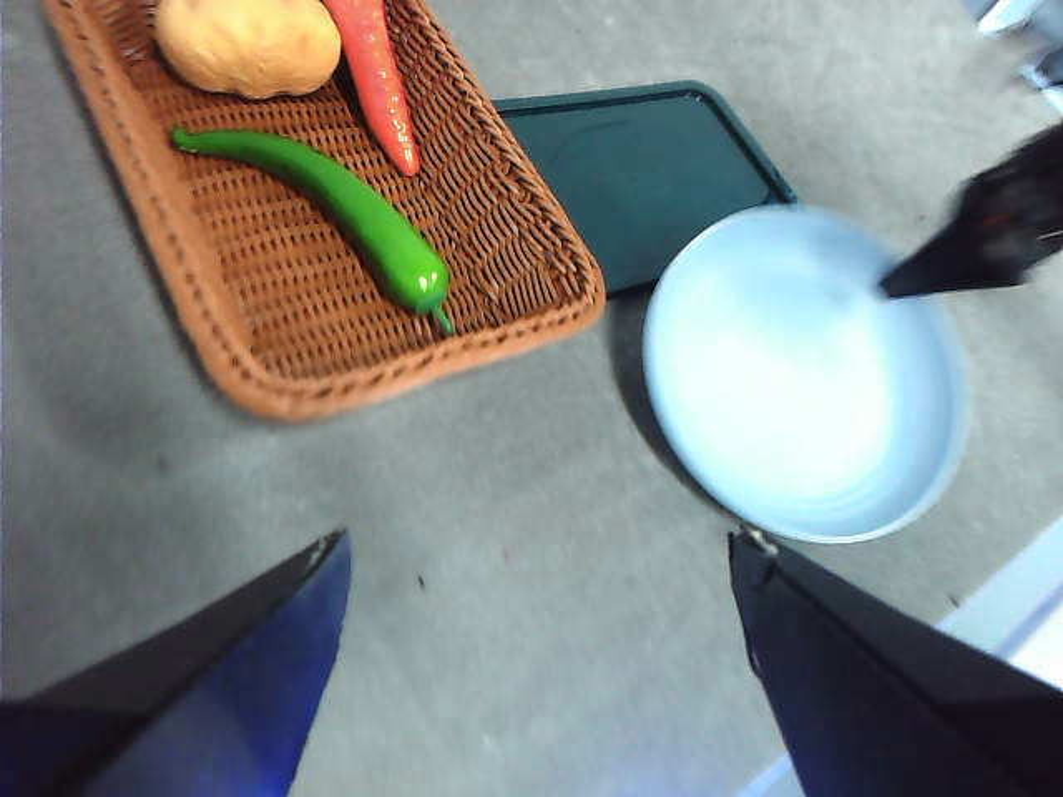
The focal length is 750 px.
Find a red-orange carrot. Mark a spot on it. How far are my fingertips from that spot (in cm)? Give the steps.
Where the fingertips would meet: pixel (543, 552), depth ~ 13.3 cm
Red-orange carrot: pixel (367, 29), depth ~ 41.9 cm
Ahead = object depth - fingertip depth = 41.9 - 13.3 = 28.6 cm
Right of the fingertips ~ -9.7 cm
Down from the fingertips ~ -23.2 cm
Total distance = sqrt(ahead**2 + right**2 + down**2) = sqrt(28.6**2 + (-9.7)**2 + (-23.2)**2) = 38.1 cm
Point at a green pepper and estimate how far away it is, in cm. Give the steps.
Pixel: (411, 273)
Edge pixels: (222, 129), (447, 289)
Apparent size = sqrt((447 - 222)**2 + (289 - 129)**2) = 276 px
Real size ~ 14.4 cm
Distance = focal length * real size / apparent size = 750 * 14.4 / 276 = 39.1 cm
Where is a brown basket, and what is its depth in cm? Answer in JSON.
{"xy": [293, 331], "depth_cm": 36.4}
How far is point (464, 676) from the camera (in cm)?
32.8
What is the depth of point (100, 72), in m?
0.34
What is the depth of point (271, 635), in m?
0.10
